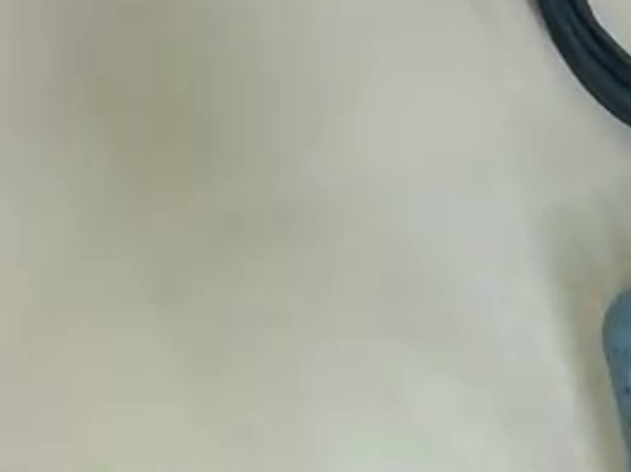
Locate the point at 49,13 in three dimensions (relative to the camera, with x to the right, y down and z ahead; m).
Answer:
(-0.102, -0.084, 0.315)

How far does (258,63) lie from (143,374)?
125mm

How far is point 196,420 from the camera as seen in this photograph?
0.33m

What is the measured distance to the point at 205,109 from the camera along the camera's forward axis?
0.32m

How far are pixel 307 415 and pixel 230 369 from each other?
0.04 meters

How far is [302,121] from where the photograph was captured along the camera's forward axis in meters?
0.32

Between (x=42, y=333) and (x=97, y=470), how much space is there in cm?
5.8

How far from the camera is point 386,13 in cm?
32.4

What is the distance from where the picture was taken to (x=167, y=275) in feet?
1.06

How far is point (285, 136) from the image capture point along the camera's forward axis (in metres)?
0.32

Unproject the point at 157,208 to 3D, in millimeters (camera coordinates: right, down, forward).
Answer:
(-59, -10, 323)

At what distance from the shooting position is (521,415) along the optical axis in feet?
1.11

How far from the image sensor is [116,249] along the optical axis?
0.32 meters

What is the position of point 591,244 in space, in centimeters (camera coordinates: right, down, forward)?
(10.9, 0.3, 33.5)

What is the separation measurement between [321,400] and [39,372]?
0.11 meters

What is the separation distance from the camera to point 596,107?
33.1cm

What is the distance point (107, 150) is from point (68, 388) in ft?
0.30

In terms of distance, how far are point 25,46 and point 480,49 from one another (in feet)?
0.57
